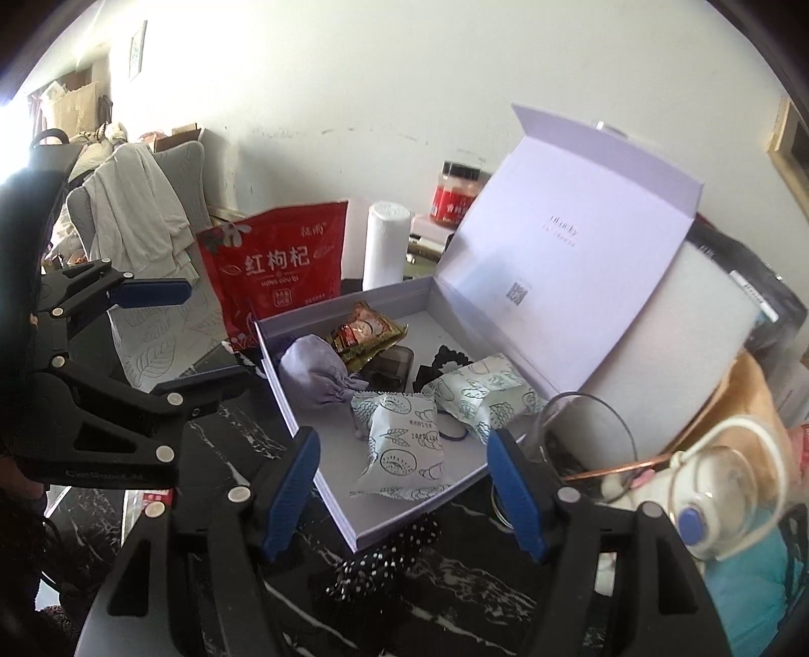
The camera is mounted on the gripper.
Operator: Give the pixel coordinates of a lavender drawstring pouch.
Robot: <316, 374>
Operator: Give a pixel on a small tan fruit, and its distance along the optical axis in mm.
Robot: I don't see the small tan fruit anywhere in the frame.
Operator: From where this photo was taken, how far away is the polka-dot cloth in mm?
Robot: 184 millimeters
